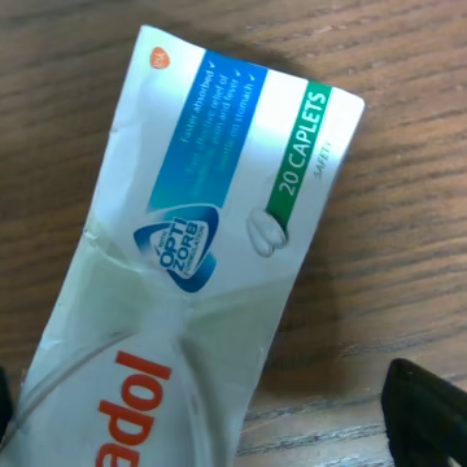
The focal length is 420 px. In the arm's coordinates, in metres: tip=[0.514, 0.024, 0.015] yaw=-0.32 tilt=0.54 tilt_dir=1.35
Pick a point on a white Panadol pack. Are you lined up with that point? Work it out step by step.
White Panadol pack: at (232, 130)
Going straight down, the gripper lands at: (180, 383)
Error right in the image ≈ 0.011 m
Error up in the image ≈ 0.057 m
Image right, in the arm's axes = (cos(yaw), sin(yaw)) = (cos(-0.32), sin(-0.32)) = (0.949, -0.315)
Image up, in the arm's axes = (-sin(yaw), cos(yaw)) = (0.315, 0.949)
Move = error right * image right + error up * image up = 0.011 * (0.949, -0.315) + 0.057 * (0.315, 0.949) = (0.028, 0.051) m
Goal = tip + move = (0.514, 0.024) + (0.028, 0.051) = (0.542, 0.075) m
Length of the move = sqrt(0.028^2 + 0.051^2) = 0.058 m
Lined up (within 0.02 m)? 0.058 >= 0.02, so no
